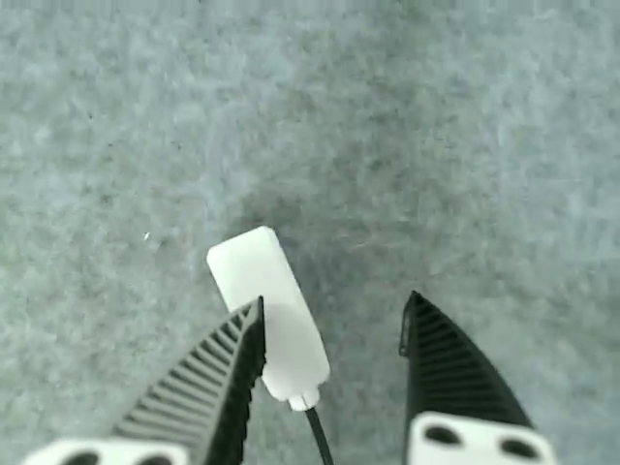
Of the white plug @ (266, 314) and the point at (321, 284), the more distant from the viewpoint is the point at (321, 284).
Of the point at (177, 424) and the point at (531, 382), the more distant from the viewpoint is the point at (531, 382).
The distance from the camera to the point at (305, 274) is 145 mm.
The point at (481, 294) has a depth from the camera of 154 mm.
